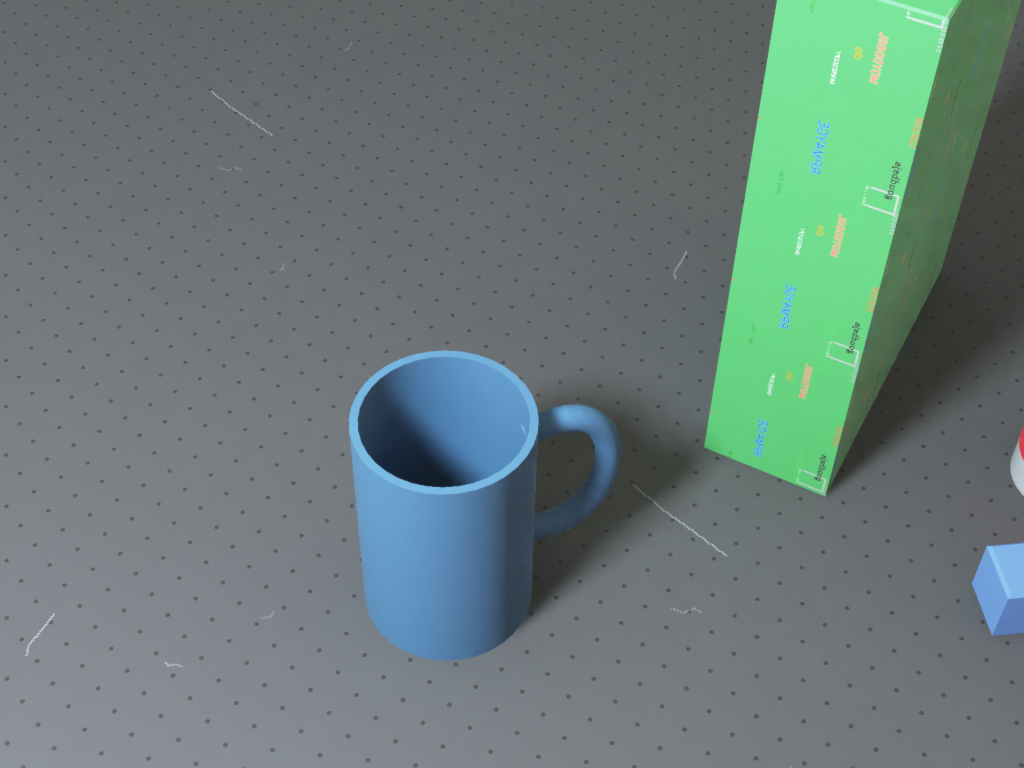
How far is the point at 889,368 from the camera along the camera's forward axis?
2.305 ft

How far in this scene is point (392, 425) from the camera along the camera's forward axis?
58.6 centimetres

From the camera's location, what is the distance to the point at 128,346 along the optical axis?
711mm

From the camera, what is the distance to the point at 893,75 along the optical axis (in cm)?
50.7

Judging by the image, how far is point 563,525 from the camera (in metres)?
0.615

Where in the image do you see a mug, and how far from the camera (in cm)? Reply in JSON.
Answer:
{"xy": [465, 536], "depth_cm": 54.7}

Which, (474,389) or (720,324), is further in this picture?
(720,324)

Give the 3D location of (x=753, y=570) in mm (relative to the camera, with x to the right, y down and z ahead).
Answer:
(96, 74, 634)

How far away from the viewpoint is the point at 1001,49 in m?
0.639

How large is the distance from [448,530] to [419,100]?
0.351 m

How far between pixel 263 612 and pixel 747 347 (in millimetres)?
214

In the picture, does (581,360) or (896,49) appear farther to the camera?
(581,360)

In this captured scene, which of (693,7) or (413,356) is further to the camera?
(693,7)

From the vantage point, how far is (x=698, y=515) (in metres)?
0.652

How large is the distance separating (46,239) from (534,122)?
25.0 cm

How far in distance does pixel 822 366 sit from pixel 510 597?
0.148 meters

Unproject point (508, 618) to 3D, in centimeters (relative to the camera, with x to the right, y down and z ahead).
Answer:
(-0.1, 8.8, 60.1)

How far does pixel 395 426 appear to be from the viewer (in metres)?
0.588
